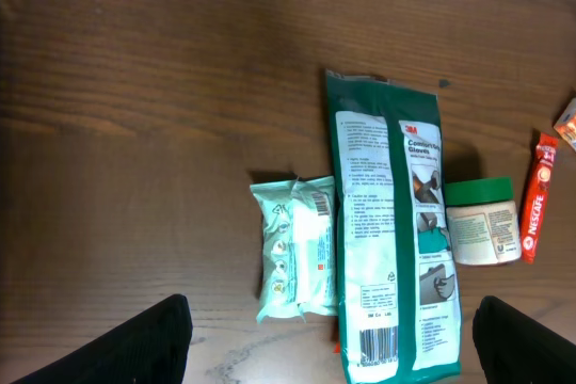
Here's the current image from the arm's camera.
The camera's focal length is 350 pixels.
> In the real world, how wide is the small jar @ (480, 203)?
A: 3 centimeters
B: 19 centimeters
C: 6 centimeters
D: 11 centimeters
C
> nearer the camera? the small jar @ (480, 203) or the red Nescafe stick @ (544, 159)
A: the small jar
B: the red Nescafe stick
A
> In three-dimensional space, how far apart are the barcode @ (378, 340) and the red Nescafe stick @ (544, 159)?
A: 14 centimeters
B: 29 centimeters
B
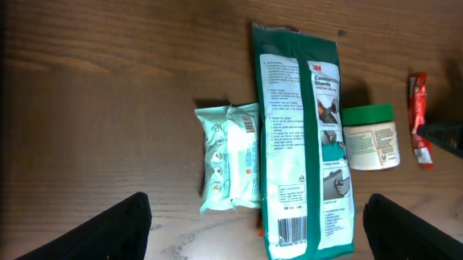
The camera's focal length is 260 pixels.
> In three-dimensional space, how far apart are the small jar @ (369, 124) and the barcode @ (291, 226)?
A: 10 centimeters
B: 16 centimeters
C: 6 centimeters
D: 4 centimeters
B
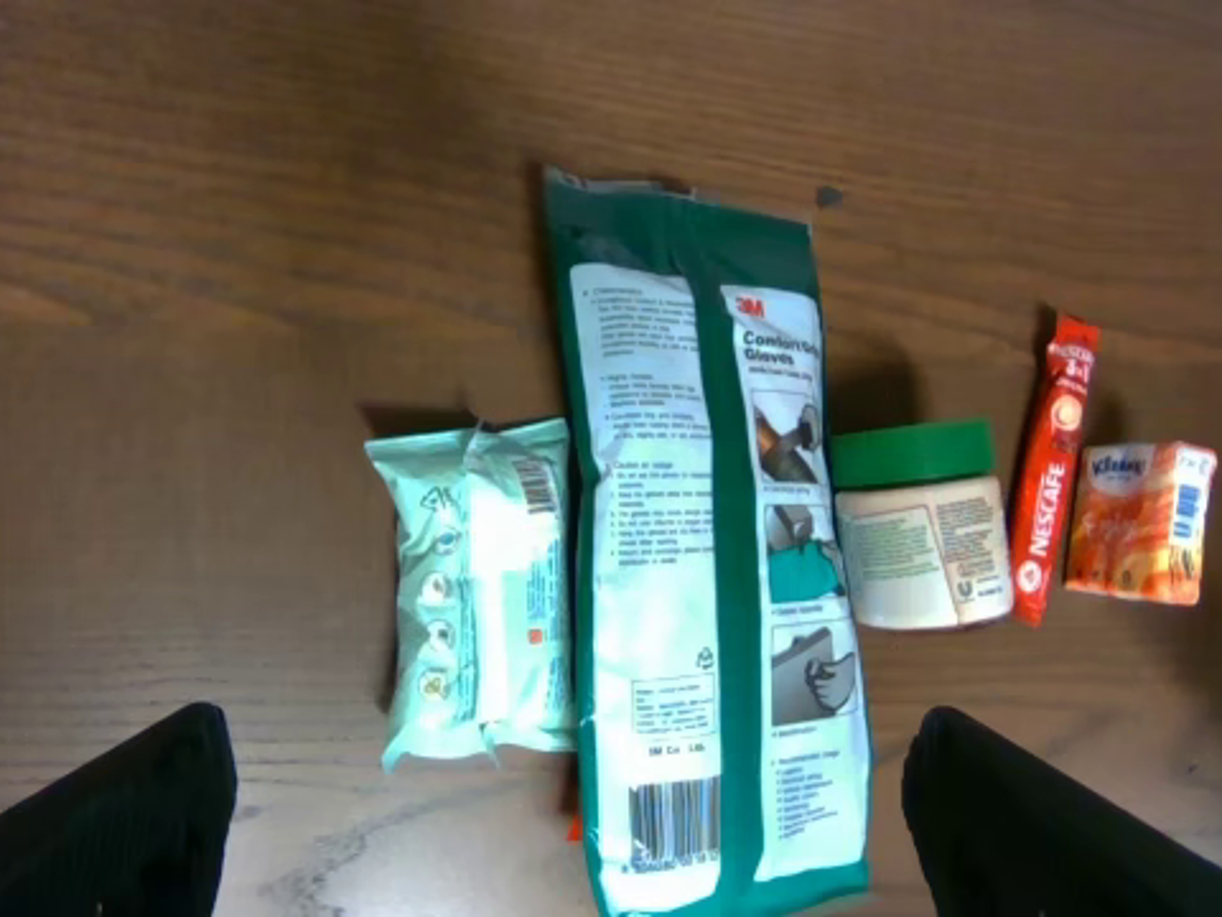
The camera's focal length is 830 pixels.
> In three-dimensional space, how far apart are the small orange sachet @ (1144, 485) and the red Nescafe stick @ (1070, 355)?
A: 2 centimeters
B: 16 centimeters
C: 7 centimeters
D: 3 centimeters
C
